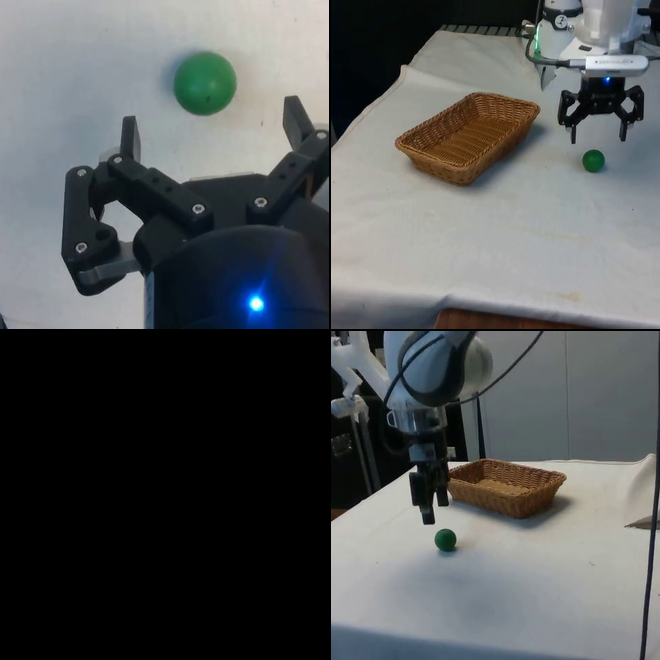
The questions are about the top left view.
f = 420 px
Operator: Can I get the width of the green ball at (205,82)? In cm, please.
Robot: about 4.4 centimetres
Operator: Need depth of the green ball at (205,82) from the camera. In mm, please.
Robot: about 277 millimetres
